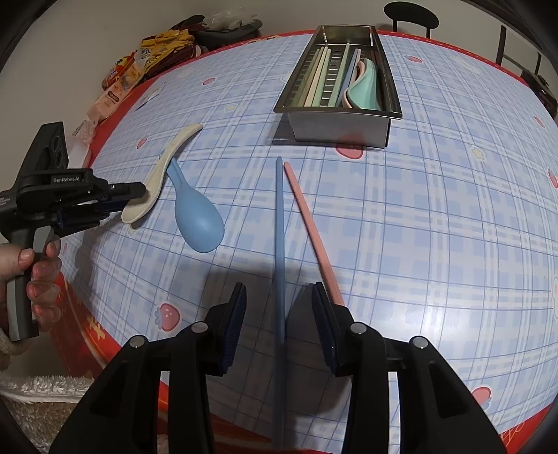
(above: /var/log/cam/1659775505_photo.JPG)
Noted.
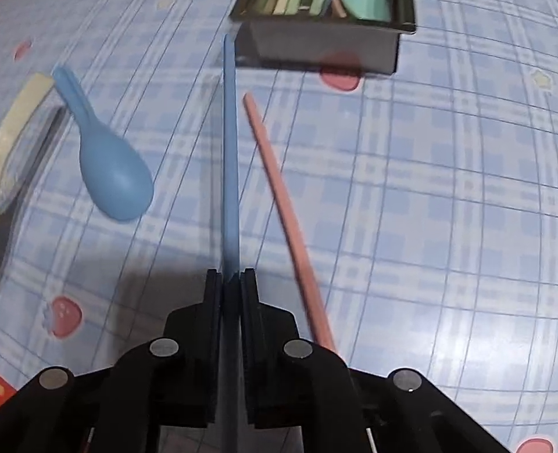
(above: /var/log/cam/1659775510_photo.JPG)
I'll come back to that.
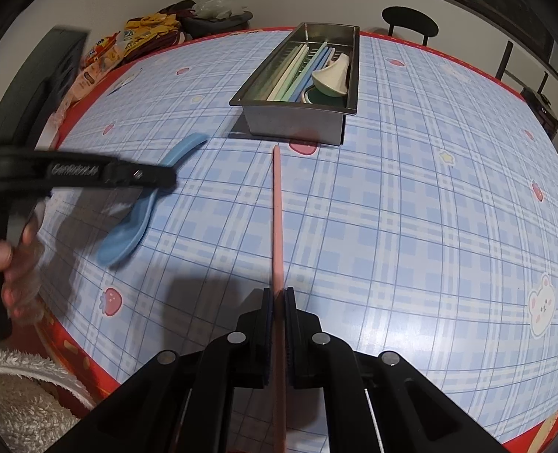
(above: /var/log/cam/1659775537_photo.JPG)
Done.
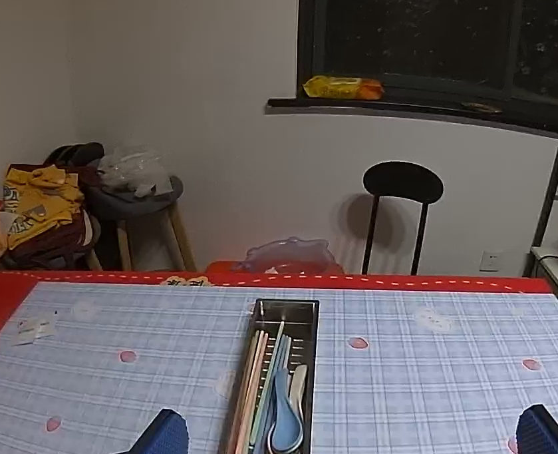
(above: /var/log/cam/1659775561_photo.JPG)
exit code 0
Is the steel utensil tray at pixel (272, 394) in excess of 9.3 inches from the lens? Yes.
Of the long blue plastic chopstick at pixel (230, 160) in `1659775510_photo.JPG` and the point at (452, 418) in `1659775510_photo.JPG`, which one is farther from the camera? The long blue plastic chopstick at pixel (230, 160) in `1659775510_photo.JPG`.
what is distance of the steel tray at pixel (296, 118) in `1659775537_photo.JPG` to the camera 6.3 inches.
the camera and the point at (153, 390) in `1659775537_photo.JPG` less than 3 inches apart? Yes.
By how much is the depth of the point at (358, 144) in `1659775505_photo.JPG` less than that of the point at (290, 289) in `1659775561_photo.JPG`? 21.9 inches.
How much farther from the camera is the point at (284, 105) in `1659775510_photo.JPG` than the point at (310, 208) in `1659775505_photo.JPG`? 1.4 inches.
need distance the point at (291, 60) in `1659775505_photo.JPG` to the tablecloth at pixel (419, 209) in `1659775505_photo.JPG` 11.7 inches.
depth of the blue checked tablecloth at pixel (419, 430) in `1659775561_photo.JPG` 17.1 inches.
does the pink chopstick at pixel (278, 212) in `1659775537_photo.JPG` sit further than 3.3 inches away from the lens Yes.
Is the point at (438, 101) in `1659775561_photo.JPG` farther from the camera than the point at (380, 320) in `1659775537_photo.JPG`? Yes.
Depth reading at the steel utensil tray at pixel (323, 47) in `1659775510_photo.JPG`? 6.9 inches.
